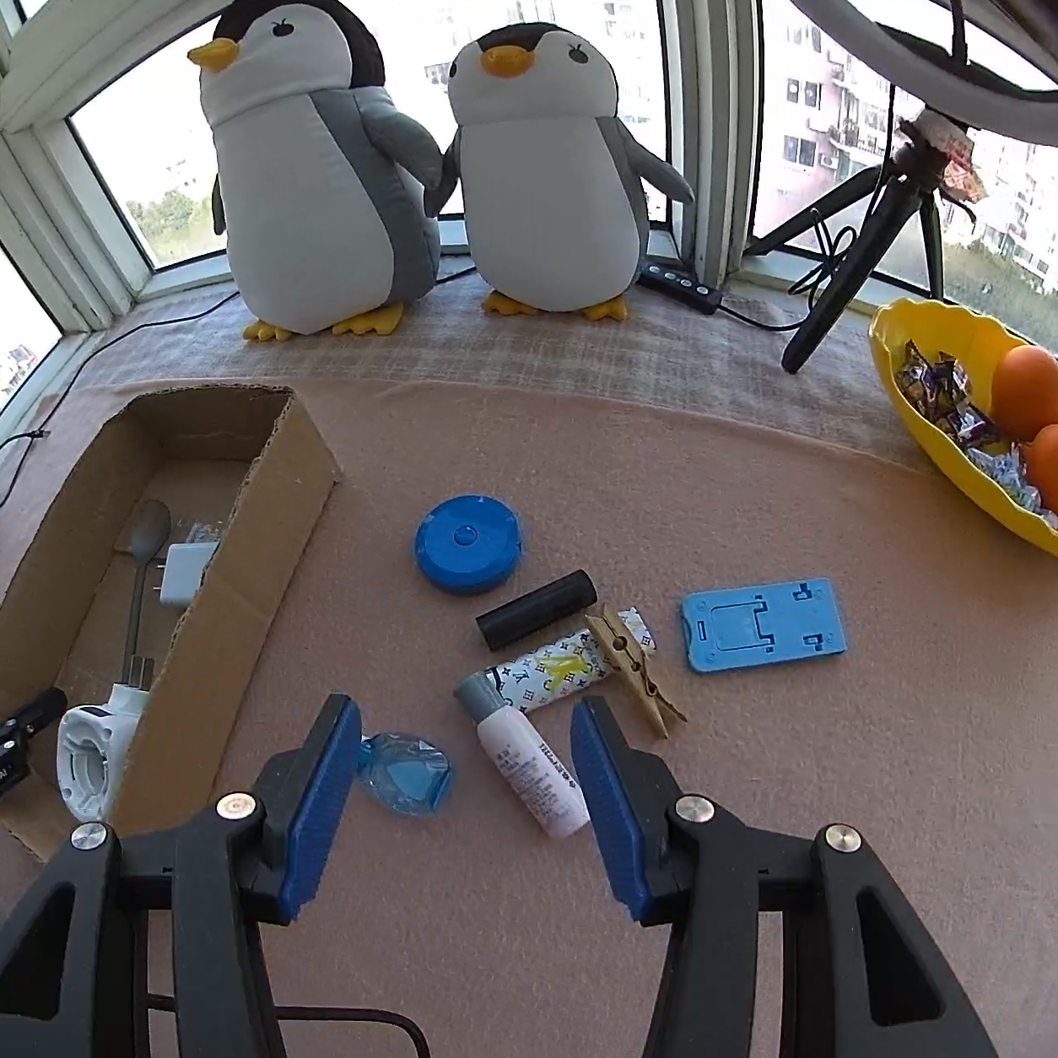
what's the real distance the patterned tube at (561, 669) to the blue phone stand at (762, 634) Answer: 0.091 m
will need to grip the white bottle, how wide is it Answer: 0.020 m
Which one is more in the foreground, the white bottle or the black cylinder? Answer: the white bottle
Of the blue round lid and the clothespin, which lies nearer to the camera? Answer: the clothespin
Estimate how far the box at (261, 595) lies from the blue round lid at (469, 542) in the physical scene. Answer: 0.102 m
